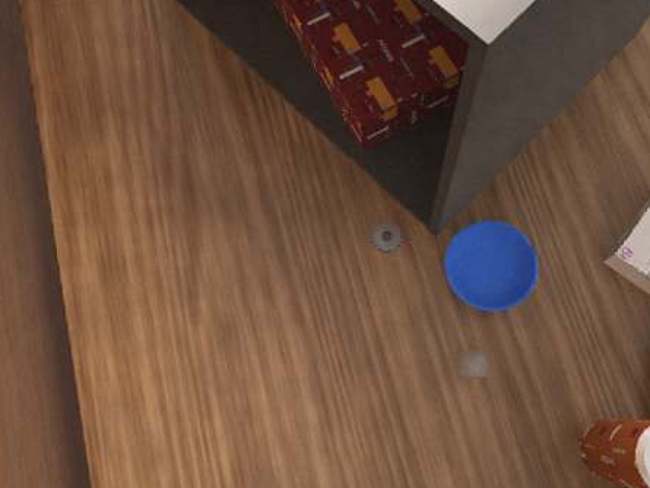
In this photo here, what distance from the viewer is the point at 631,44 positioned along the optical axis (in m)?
0.632

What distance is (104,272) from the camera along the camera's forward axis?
619mm

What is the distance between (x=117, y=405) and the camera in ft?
1.902

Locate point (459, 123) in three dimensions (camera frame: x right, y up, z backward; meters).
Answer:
(0.084, 0.076, -0.372)

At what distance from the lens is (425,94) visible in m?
0.573

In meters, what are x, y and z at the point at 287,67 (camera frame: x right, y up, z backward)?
(-0.040, 0.189, -0.652)

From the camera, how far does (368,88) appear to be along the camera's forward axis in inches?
22.62

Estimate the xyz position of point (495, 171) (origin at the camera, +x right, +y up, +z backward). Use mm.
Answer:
(169, 71, -581)

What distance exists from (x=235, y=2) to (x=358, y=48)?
0.590 feet

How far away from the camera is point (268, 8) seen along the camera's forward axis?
0.676 m

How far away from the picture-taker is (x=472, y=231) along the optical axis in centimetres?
57.6

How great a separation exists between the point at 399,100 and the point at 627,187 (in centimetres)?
24.9

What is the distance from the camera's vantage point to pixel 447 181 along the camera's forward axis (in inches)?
18.11

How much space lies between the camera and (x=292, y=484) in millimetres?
543
